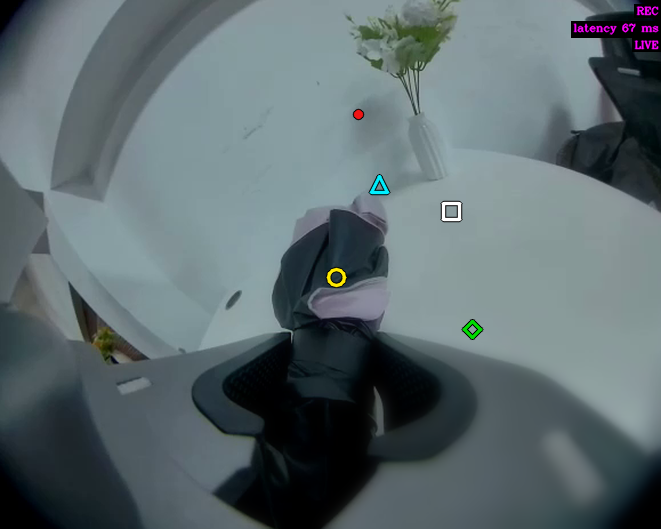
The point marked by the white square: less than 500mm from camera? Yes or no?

yes

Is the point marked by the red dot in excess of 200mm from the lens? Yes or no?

yes

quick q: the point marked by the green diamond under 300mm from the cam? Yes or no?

yes

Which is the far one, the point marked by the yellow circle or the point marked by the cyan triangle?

point marked by the cyan triangle

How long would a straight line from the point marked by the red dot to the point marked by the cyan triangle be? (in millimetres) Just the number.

169

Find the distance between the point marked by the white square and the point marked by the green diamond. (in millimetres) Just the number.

174

